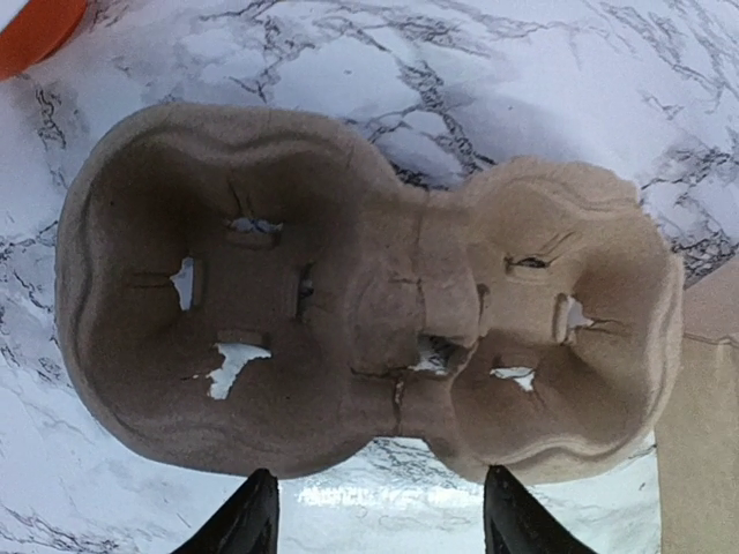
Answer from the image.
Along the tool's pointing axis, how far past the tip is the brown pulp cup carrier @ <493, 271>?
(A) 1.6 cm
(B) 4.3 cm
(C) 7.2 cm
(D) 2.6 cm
C
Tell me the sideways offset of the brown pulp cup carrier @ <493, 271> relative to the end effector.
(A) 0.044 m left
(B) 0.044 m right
B
